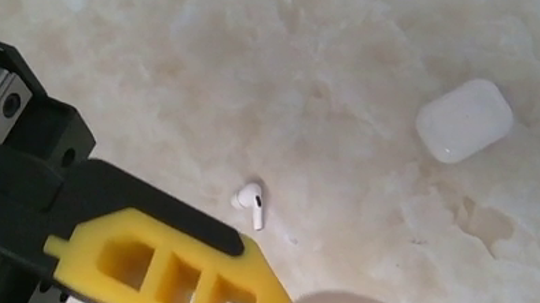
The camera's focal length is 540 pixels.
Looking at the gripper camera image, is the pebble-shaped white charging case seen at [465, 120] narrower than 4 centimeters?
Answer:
No
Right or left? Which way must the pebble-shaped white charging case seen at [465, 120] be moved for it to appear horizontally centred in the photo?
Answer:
left
